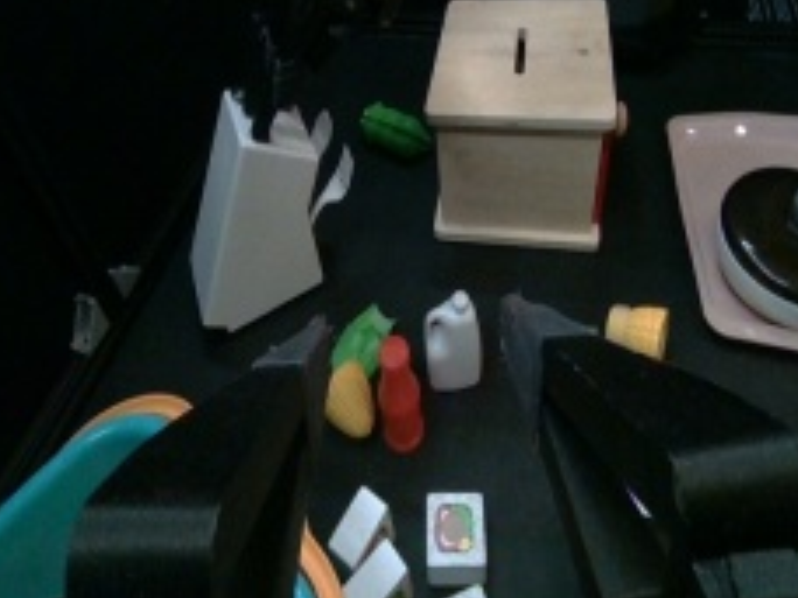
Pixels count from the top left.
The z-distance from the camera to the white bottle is 15.6 inches.
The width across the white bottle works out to 1.5 inches.
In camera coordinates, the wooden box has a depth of 17.5 inches.
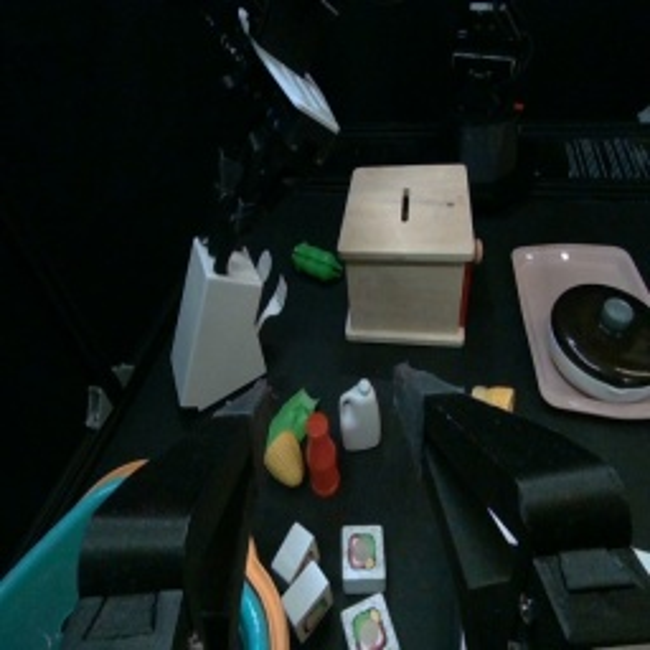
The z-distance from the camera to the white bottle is 15.8 inches.
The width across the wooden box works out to 5.7 inches.
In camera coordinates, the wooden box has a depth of 17.7 inches.
